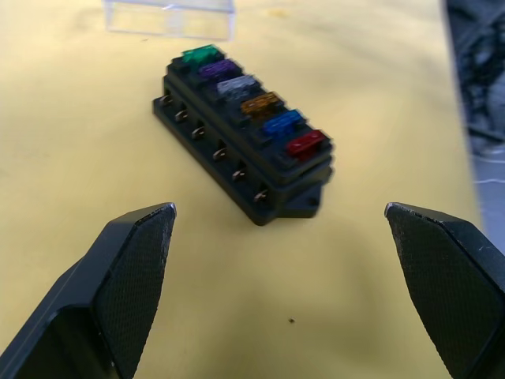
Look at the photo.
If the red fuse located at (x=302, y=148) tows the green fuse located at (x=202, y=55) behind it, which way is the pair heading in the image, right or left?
Right
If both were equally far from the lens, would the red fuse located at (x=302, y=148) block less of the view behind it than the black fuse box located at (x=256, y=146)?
Yes
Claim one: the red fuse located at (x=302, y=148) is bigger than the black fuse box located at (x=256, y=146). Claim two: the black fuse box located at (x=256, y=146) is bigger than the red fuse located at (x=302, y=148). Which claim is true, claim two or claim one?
Claim two
